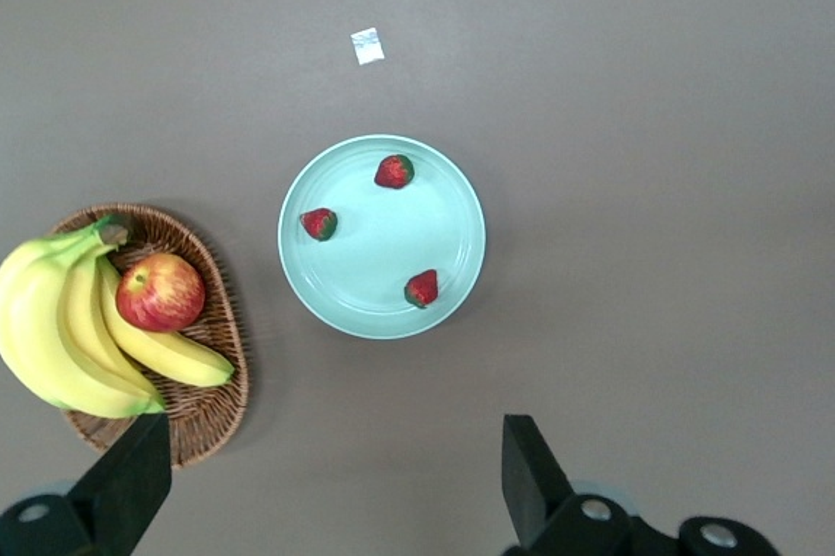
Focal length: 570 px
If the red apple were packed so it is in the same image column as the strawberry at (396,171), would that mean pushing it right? yes
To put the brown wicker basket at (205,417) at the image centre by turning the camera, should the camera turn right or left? left
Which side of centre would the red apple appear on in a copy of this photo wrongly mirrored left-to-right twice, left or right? left
